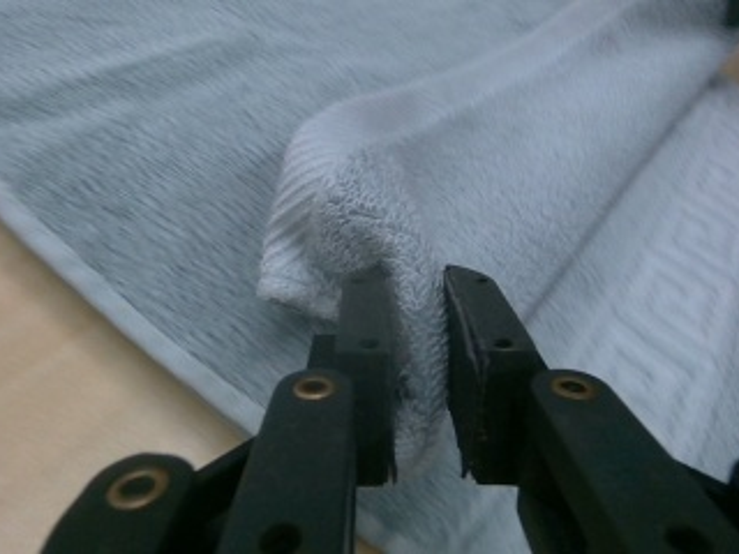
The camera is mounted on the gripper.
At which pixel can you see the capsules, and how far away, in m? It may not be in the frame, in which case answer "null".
null
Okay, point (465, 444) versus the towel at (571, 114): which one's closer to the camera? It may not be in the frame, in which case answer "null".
Point (465, 444).
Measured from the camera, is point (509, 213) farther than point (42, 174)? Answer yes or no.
Yes.
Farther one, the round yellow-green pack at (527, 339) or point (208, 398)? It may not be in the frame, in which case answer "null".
null
